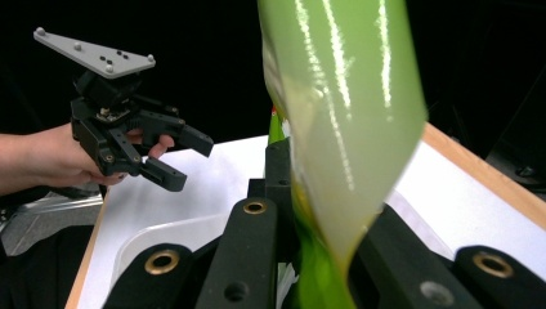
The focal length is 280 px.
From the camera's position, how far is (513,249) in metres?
0.300

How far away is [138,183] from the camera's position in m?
0.414

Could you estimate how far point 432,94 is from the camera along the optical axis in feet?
4.338

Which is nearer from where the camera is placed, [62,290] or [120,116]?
[120,116]

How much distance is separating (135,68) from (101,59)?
0.091 feet

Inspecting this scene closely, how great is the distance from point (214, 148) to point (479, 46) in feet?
4.232

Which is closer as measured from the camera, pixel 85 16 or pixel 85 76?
pixel 85 76

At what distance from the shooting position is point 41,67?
77.6 cm

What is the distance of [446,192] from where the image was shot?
1.226 feet

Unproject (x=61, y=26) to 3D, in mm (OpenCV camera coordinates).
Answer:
(-552, -334, 726)

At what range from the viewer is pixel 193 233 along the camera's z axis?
0.232 metres

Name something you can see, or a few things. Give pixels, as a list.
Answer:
- bag [341, 116]

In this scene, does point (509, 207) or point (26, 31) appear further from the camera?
point (26, 31)

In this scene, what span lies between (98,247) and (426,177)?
1.435 ft

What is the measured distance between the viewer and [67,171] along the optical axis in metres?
0.284

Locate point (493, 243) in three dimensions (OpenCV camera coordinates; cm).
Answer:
(24.4, 9.9, 30.6)

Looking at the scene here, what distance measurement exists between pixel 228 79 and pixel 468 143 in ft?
3.923

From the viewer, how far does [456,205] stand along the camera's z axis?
1.163 feet
